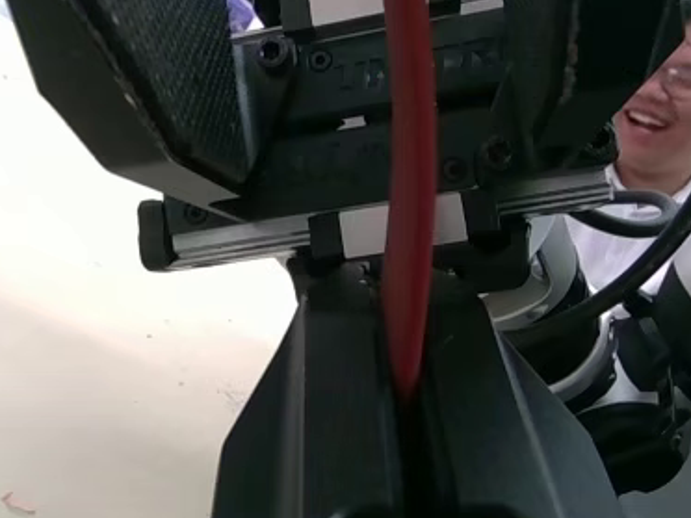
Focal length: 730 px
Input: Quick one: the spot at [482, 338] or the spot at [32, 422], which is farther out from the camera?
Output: spot at [32, 422]
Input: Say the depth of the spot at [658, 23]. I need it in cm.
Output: 6.4
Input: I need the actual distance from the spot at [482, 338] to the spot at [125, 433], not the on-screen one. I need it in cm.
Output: 23.8
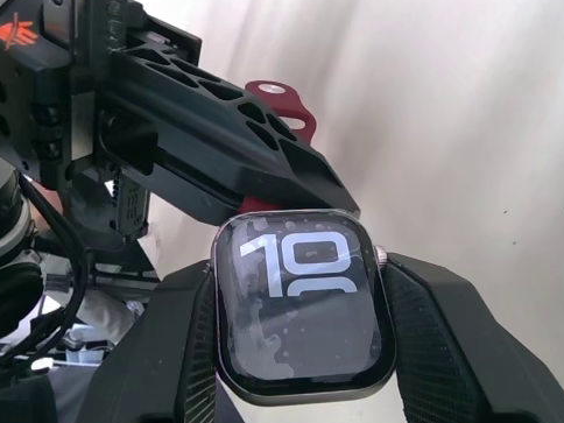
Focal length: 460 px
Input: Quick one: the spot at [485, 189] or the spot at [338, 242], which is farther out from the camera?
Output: spot at [485, 189]
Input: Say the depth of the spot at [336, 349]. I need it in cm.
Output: 8.6
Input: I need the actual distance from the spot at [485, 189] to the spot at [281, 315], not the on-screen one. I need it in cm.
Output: 7.6
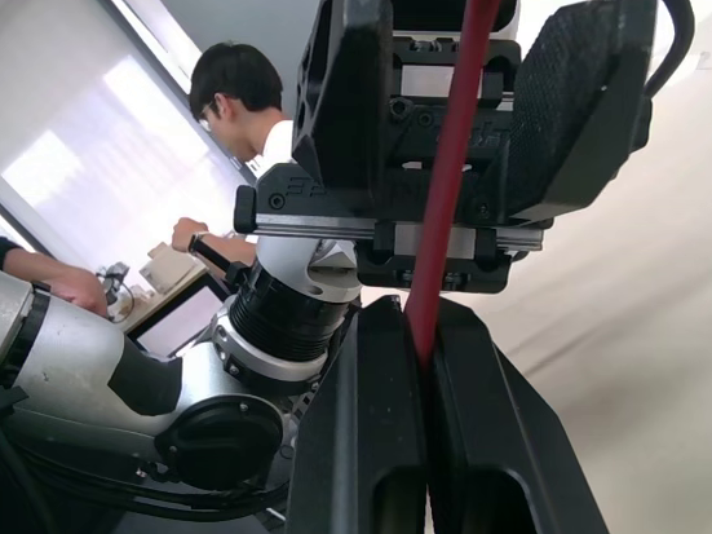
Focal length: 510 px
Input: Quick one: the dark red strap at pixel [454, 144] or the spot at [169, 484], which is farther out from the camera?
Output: spot at [169, 484]
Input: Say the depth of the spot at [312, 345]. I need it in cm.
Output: 26.5
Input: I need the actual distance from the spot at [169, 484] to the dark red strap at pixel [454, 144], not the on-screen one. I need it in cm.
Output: 27.1
